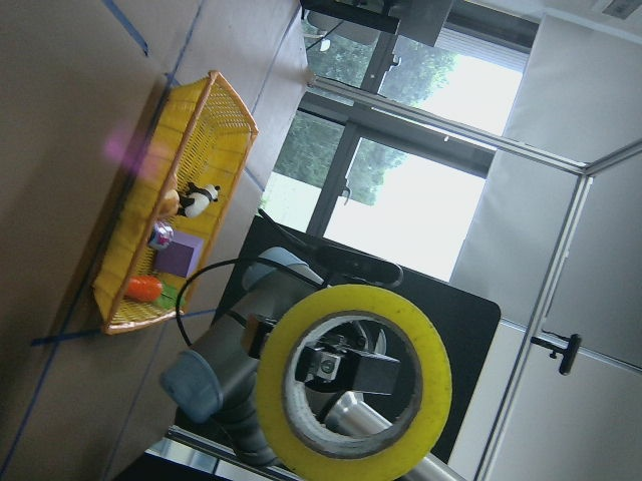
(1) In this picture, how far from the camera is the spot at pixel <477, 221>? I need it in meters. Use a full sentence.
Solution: From where the picture was taken, the spot at pixel <477, 221> is about 2.559 meters away.
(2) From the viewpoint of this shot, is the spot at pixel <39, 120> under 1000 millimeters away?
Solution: yes
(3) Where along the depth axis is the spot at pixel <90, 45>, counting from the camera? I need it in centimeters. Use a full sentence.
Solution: The range from the camera to the spot at pixel <90, 45> is 48.9 centimeters.
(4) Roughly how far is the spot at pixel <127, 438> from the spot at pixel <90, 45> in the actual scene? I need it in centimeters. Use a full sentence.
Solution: Going straight from the spot at pixel <127, 438> to the spot at pixel <90, 45> covers 88.3 centimeters.
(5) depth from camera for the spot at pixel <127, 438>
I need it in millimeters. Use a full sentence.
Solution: The spot at pixel <127, 438> appears at a camera distance of 1053 millimeters.
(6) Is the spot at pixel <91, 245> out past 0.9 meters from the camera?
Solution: no
